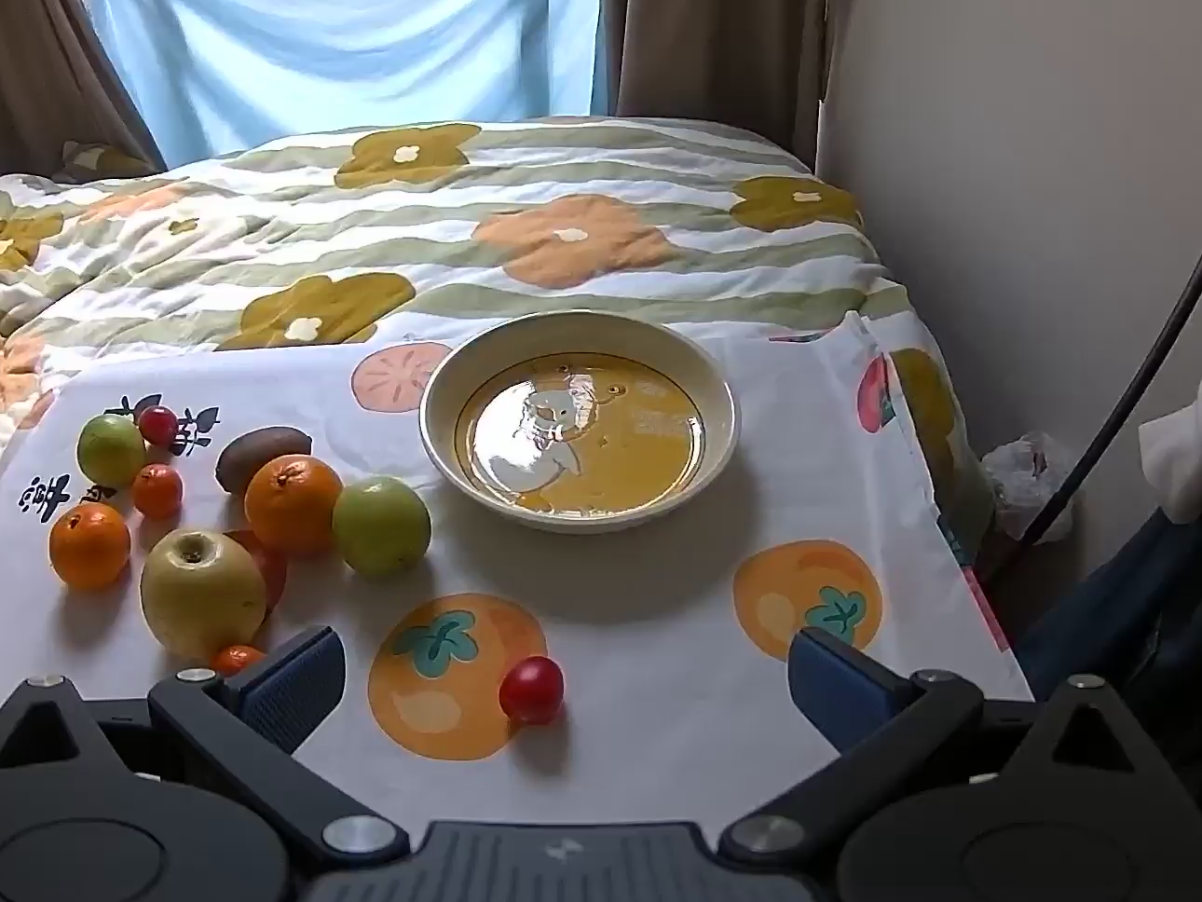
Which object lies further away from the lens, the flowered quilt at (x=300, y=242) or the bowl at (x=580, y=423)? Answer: The flowered quilt, I'd say.
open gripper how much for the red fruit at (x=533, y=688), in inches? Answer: I'd estimate 1.2in.
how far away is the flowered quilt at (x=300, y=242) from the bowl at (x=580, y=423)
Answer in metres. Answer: About 0.814m.
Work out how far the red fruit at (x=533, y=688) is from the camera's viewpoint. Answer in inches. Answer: 12.5in or so.
